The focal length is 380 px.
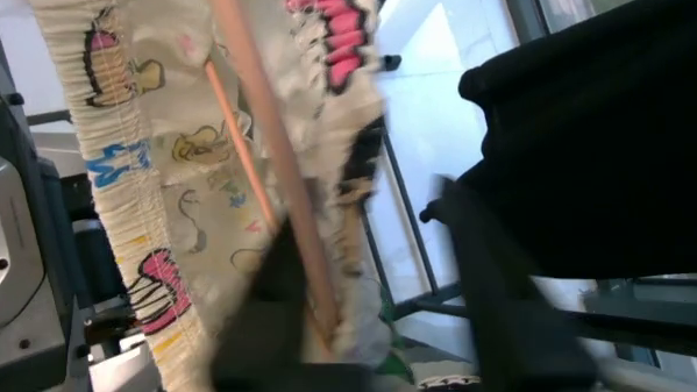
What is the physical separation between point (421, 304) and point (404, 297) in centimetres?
7.8

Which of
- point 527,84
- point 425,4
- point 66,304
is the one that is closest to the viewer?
point 66,304

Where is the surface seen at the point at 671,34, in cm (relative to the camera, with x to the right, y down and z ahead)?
(28.0, -14.0, 32.1)

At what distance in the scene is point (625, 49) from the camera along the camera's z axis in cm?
35.1

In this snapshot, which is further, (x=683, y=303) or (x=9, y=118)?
(x=683, y=303)

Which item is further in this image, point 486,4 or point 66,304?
point 486,4

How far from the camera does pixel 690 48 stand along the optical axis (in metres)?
0.316

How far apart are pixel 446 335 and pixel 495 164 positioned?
0.764 m

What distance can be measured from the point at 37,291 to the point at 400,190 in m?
0.958

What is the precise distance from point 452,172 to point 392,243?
0.317 meters

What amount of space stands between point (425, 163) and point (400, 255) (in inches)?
12.04

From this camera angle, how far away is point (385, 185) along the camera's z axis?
1167 millimetres

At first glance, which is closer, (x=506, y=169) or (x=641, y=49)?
(x=641, y=49)

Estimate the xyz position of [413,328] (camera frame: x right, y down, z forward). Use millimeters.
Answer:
(191, 390, 1103)

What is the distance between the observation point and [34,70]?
0.919m

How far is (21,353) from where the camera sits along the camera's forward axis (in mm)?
286

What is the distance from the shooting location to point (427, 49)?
4.264 feet

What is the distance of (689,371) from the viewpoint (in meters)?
1.137

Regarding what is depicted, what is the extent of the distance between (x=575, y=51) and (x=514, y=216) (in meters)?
0.284

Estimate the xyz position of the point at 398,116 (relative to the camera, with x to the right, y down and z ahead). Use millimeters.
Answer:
(161, -256, 1215)

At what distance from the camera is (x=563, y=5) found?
4.285 feet

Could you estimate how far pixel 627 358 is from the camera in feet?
3.908

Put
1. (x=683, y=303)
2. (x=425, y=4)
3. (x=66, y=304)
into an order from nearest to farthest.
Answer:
(x=66, y=304)
(x=683, y=303)
(x=425, y=4)
